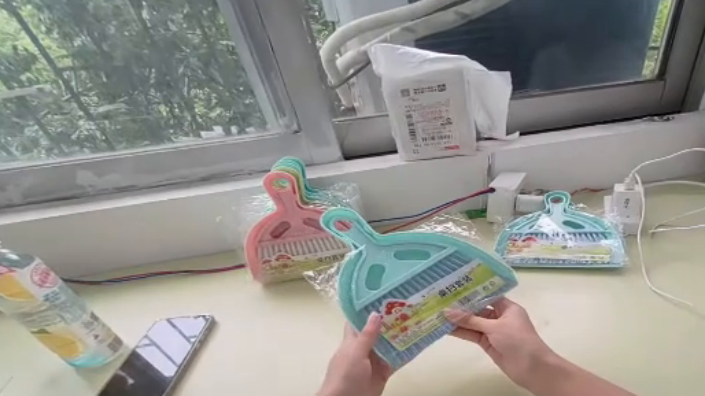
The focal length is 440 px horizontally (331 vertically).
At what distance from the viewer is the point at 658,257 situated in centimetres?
52.6

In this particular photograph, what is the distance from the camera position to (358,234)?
1.448 feet

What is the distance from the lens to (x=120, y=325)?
613 mm

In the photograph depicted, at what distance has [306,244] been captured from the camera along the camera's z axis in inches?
24.59

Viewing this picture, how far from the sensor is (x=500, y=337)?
0.34 meters

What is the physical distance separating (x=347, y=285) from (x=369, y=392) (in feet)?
0.42

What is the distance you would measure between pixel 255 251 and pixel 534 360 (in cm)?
42.3

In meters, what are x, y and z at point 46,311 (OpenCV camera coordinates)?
(-0.310, 0.156, 0.482)

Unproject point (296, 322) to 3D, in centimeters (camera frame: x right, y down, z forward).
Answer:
(-8.0, 22.7, 59.4)

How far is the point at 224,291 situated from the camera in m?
0.66

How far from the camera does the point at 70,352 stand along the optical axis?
0.51 metres

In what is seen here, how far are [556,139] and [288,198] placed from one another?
46.4cm

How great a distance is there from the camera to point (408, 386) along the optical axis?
0.34 meters

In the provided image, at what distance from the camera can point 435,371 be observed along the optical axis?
0.35 metres

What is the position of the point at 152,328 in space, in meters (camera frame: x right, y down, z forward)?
(-0.261, 0.228, 0.590)
